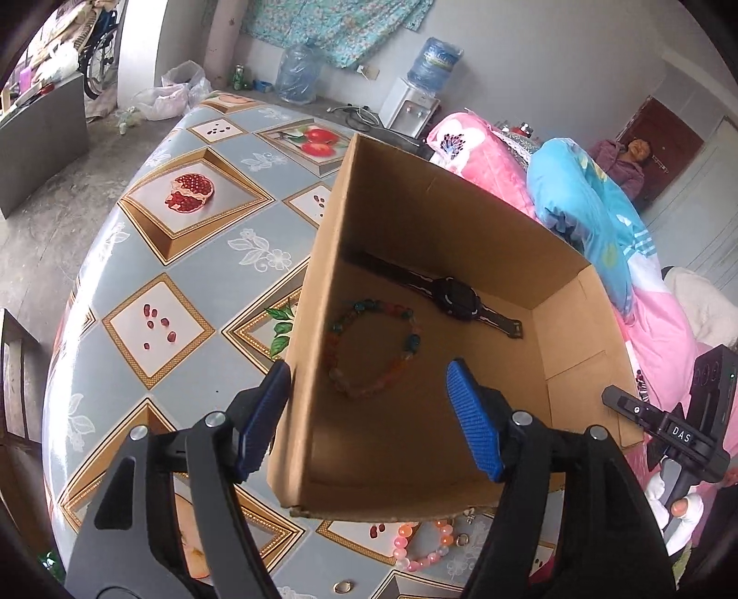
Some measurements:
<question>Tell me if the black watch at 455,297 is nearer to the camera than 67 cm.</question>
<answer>yes</answer>
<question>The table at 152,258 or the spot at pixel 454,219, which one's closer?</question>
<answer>table at 152,258</answer>
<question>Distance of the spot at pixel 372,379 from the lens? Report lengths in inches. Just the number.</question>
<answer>8</answer>
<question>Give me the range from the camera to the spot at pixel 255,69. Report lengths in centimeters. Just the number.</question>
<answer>136</answer>
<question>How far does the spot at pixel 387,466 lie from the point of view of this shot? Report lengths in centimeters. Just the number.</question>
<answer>18</answer>
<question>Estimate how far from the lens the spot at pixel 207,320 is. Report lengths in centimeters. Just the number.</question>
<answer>18</answer>
